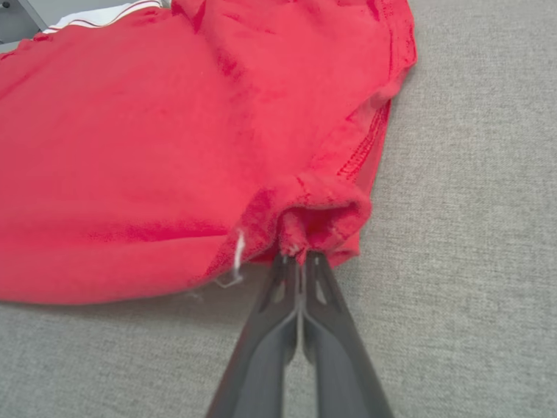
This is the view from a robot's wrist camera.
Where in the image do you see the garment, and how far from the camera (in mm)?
(111, 158), 220 millimeters
